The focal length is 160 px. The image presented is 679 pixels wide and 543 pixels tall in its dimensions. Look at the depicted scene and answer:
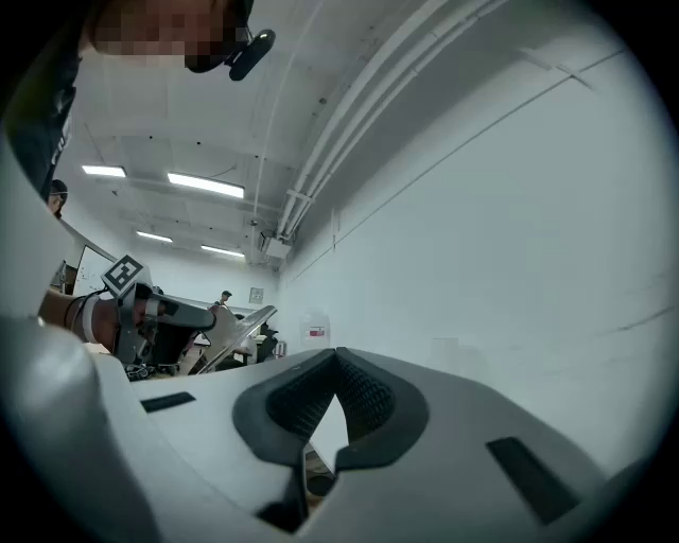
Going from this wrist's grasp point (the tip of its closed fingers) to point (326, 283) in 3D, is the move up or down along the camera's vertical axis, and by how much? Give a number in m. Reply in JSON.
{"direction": "down", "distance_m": 0.169}

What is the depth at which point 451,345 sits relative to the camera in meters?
0.605

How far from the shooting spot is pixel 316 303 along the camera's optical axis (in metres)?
2.191

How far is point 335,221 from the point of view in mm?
2171

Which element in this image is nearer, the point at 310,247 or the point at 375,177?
the point at 375,177

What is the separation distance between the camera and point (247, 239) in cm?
469.1

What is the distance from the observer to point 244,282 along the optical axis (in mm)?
5548

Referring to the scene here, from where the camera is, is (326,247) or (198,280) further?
(198,280)

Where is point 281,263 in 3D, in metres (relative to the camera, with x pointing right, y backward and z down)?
(-2.041, -5.778, -0.115)

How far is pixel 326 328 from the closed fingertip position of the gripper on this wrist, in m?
1.772

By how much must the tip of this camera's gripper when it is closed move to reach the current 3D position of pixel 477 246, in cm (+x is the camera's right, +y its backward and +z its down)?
(67.5, -49.8, -14.8)

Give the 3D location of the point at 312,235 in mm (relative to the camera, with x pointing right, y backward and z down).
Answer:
(-460, -3015, -590)

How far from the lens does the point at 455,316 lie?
63.8cm

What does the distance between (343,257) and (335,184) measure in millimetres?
1472

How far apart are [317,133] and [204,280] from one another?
19.375 ft

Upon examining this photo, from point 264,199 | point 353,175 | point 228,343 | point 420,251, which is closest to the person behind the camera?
point 228,343

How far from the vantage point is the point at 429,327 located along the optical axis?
748 mm

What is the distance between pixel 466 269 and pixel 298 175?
6.788 feet

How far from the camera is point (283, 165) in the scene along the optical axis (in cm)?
256.3

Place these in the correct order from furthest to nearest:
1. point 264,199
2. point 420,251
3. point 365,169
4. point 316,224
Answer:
point 264,199
point 316,224
point 365,169
point 420,251

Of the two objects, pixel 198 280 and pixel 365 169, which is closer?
pixel 365 169

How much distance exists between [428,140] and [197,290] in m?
6.911

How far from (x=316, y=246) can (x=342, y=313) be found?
4.716 feet

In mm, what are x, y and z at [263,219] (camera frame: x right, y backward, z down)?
(-1720, -3509, -1129)

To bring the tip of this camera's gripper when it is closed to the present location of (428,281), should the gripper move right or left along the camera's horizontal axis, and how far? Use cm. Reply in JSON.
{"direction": "right", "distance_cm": 52.1}

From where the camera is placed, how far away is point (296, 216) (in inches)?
100.40

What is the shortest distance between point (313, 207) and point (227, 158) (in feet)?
6.541
